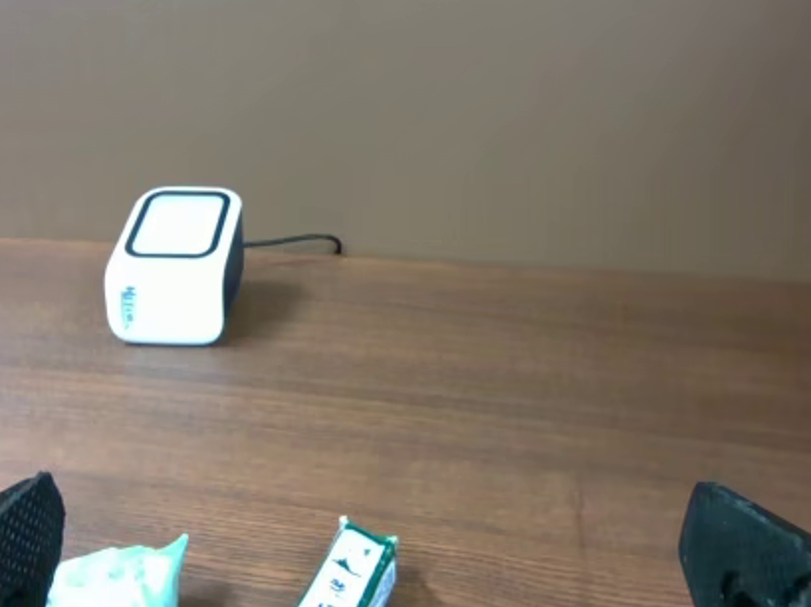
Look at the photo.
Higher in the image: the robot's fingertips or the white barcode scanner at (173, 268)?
The white barcode scanner at (173, 268) is higher in the image.

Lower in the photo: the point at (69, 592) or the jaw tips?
The point at (69, 592) is lower in the photo.

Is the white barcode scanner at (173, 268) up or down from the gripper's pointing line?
Move the gripper down.

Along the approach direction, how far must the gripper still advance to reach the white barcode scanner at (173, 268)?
Looks like 36 cm.

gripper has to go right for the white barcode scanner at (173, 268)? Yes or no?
no

